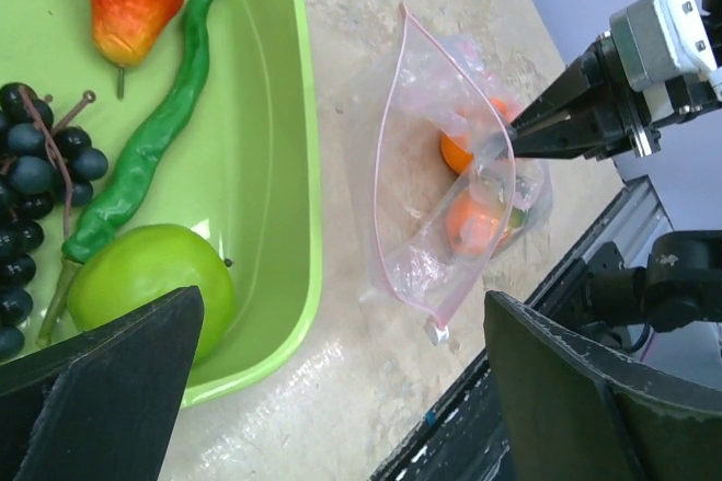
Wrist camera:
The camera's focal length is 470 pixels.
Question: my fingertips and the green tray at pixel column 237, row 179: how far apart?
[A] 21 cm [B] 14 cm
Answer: A

